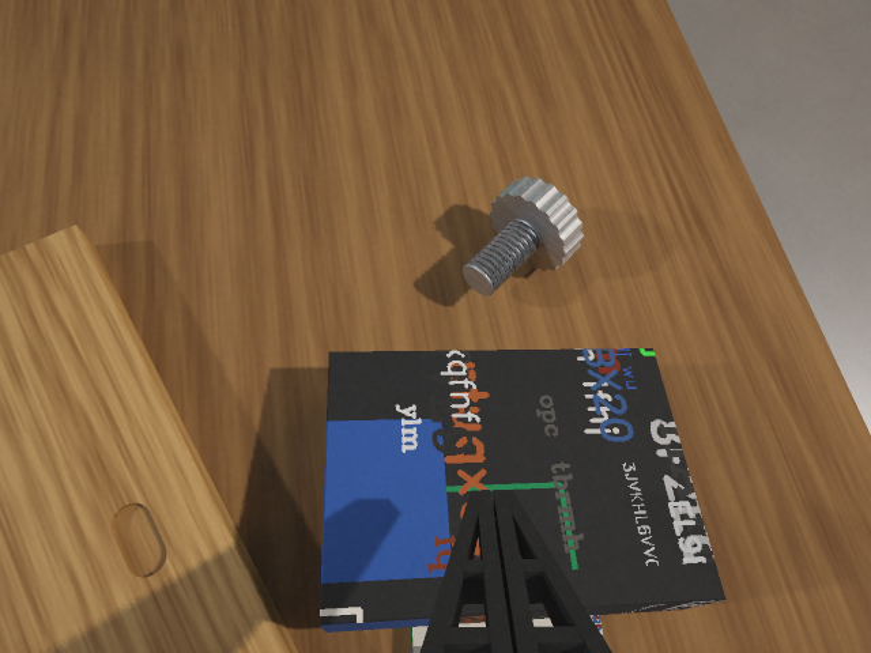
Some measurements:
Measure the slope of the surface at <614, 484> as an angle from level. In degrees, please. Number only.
8
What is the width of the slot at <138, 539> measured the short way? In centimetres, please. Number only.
1.2
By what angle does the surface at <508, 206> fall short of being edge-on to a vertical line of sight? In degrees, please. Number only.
0
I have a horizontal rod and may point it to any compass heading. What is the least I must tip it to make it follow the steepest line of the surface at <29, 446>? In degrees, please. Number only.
0
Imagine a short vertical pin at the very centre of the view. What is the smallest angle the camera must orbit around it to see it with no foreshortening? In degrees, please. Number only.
66
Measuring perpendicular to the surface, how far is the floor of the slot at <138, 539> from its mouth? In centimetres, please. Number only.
0.3
